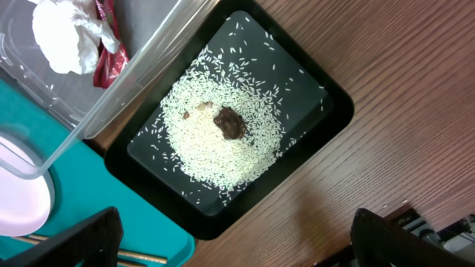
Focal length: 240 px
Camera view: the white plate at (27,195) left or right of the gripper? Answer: left
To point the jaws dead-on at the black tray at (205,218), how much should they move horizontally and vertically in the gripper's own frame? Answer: left by 4.7 cm, then down by 19.9 cm
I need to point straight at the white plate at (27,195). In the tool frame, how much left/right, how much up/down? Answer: left by 33.6 cm, then down by 17.9 cm
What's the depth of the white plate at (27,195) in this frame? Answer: ~38.2 cm
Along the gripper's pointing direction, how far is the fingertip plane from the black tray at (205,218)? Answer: ~20.7 cm
